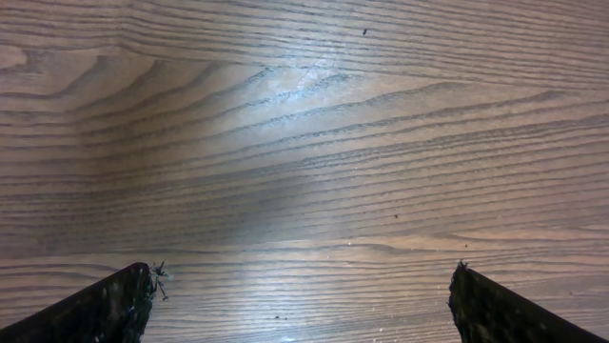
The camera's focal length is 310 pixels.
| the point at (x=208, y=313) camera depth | 0.223 m |
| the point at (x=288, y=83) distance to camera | 0.202 m |
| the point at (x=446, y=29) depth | 0.218 m |
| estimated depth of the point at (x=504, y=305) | 0.071 m |
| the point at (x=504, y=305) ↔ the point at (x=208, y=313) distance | 0.204 m |
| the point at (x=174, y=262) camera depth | 0.210 m |
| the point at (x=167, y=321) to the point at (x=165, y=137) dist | 0.130 m |
